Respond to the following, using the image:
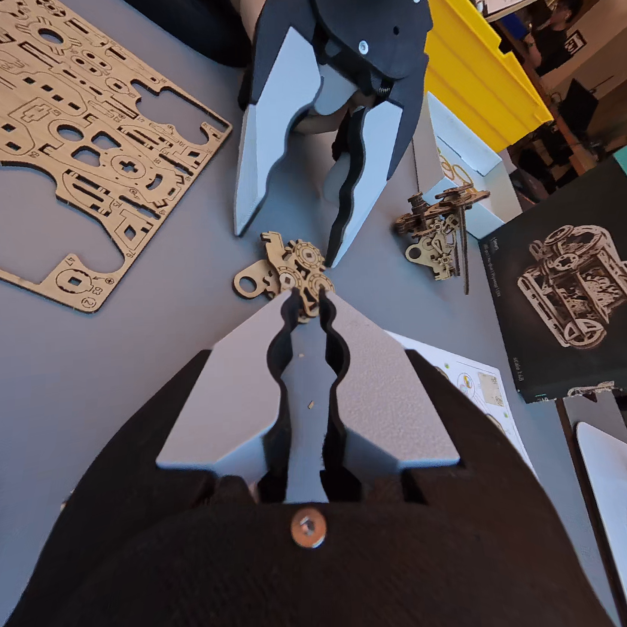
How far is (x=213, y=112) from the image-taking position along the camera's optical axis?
0.209 m

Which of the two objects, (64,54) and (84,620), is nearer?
(84,620)

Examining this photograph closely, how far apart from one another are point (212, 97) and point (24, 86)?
10.9cm

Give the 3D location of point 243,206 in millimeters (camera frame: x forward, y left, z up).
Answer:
(167, 39, 59)

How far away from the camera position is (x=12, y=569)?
0.282 feet

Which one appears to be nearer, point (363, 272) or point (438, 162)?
point (363, 272)

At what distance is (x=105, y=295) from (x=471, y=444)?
0.461 ft

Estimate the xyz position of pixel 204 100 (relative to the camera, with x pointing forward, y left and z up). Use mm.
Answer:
(213, 76, 148)

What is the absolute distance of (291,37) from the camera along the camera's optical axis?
149 millimetres

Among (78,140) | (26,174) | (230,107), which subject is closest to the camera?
(26,174)

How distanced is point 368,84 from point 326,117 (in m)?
0.049

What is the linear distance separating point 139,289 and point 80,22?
0.175 m

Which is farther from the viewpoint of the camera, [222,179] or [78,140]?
[222,179]

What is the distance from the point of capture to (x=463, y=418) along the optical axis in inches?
2.87

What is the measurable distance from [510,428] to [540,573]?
23.7cm

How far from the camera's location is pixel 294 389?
158 millimetres

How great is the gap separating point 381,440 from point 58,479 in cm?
10.7

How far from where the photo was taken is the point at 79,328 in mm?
119

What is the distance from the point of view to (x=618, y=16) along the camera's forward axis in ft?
13.115

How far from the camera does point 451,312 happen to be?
272 millimetres

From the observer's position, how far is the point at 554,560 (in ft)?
0.160

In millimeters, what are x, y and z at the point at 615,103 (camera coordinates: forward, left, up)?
(4463, -4422, 3064)

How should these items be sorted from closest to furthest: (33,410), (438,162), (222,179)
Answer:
(33,410)
(222,179)
(438,162)
